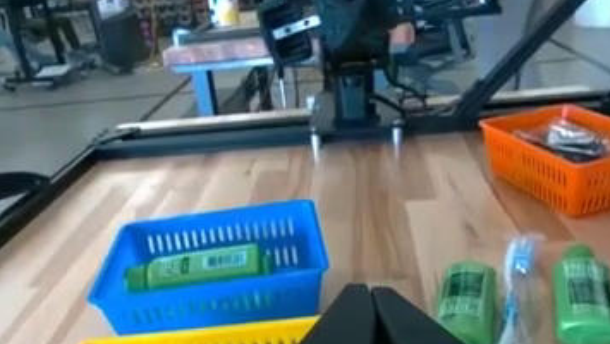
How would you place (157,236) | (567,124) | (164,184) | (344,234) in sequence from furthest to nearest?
(164,184), (567,124), (344,234), (157,236)

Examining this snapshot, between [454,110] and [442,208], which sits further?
[454,110]

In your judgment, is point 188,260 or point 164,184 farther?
point 164,184

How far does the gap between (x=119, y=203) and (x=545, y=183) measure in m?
0.48

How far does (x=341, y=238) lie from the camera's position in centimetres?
52.9

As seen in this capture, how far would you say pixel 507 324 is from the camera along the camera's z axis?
37.1cm

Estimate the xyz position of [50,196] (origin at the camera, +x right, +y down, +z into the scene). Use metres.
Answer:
(-0.317, 0.032, 0.703)

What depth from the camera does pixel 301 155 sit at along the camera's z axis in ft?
2.52

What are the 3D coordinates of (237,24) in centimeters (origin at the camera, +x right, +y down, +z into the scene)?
(-24.7, -54.1, 214.0)

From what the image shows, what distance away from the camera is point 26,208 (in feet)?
2.14

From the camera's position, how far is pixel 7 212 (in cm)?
63.7

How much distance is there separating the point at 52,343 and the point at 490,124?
0.48m

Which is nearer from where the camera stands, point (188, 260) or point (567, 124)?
point (188, 260)

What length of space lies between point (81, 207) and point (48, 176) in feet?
0.27

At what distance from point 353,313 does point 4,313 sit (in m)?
0.47

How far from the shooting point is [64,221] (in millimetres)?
643

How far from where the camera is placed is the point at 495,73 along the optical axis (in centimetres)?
76.7

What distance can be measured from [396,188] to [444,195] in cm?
5.8

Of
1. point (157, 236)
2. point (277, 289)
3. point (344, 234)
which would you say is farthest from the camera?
point (344, 234)

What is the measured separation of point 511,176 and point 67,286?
45.2 cm

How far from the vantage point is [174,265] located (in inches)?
15.87

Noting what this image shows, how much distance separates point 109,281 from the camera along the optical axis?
0.39 metres

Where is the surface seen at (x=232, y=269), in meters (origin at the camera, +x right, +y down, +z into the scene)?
(-0.051, 0.069, 0.393)
